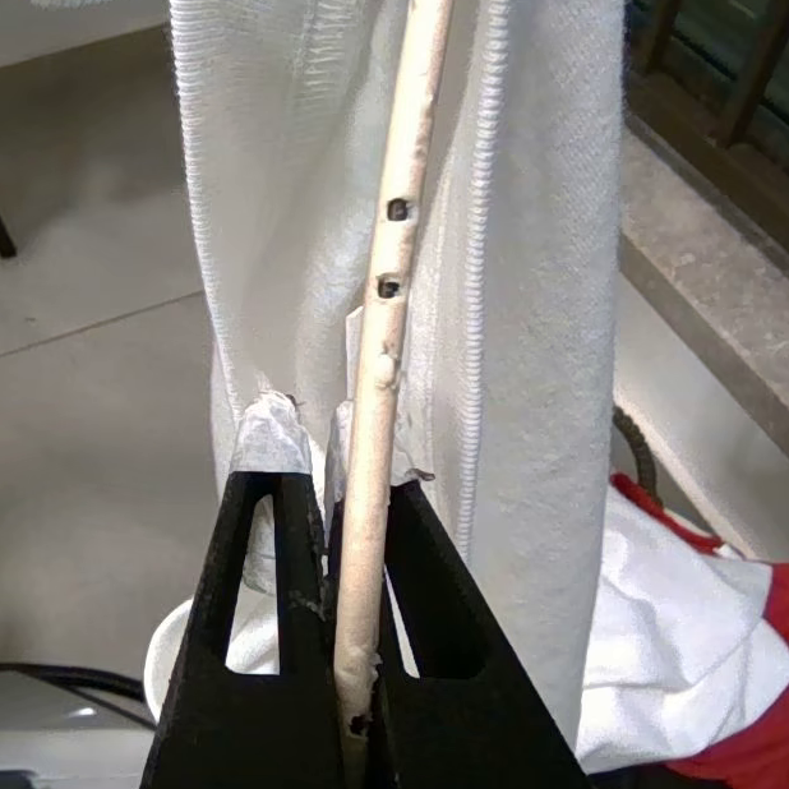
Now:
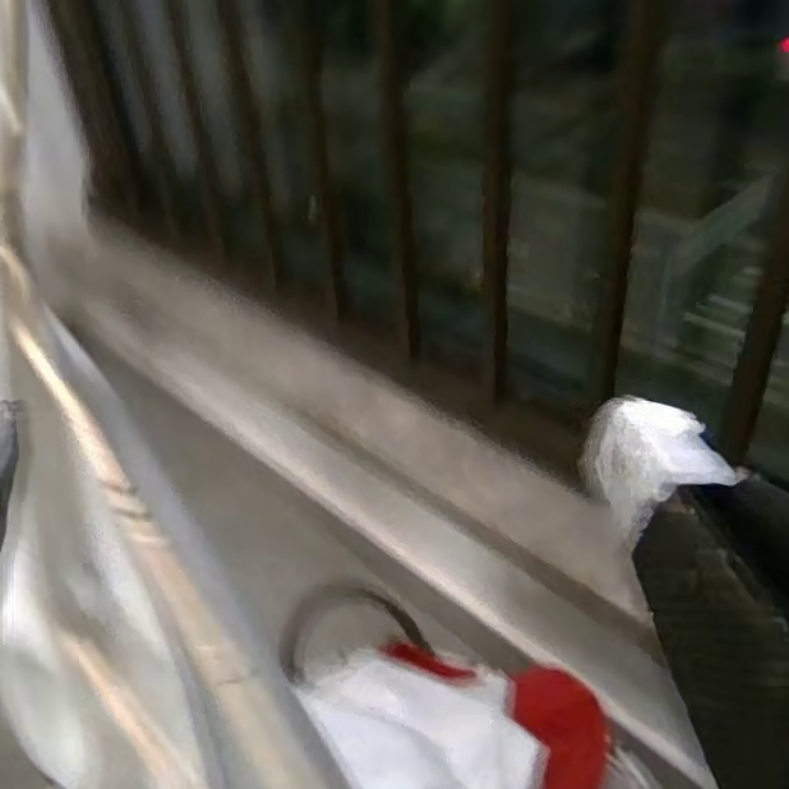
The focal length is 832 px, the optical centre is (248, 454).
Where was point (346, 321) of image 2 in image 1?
[652, 75]
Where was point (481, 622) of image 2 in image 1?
[670, 483]
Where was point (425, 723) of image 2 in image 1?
[655, 589]
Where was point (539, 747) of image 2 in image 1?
out of view
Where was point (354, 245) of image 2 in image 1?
out of view
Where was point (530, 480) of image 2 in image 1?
out of view
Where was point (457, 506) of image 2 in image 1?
[722, 343]
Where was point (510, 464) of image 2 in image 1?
out of view
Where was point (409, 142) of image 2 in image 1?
out of view
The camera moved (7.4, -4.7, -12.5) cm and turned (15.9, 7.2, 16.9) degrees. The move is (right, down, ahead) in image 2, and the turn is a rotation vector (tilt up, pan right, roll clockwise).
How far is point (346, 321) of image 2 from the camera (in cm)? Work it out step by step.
In image 1: (652, 75)
Lens distortion: small
Corrected for the turn = (652, 75) rotated by (-15.9, -7.2, -16.9) degrees = (423, 264)
Shift in x = 423 - 346 = 77 px
Pixels from centre = 423 - 248 = 175 px
Depth = (focal length * move right - pixels from centre * move ahead) / shift = (832 * 7.4 - 175 * (-12.5)) / 77 = (6156.8 - (-2187.5)) / 77 = 8344.3 / 77 = 108.4 cm
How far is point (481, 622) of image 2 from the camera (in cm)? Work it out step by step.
In image 1: (670, 483)
Lens distortion: small
Corrected for the turn = (670, 483) rotated by (-15.9, -7.2, -16.9) degrees = (580, 602)
Shift in x = 580 - 481 = 99 px
Pixels from centre = 580 - 248 = 332 px
Depth = (focal length * move right - pixels from centre * move ahead) / shift = (832 * 7.4 - 332 * (-12.5)) / 99 = (6156.8 - (-4150)) / 99 = 10306.8 / 99 = 104.1 cm
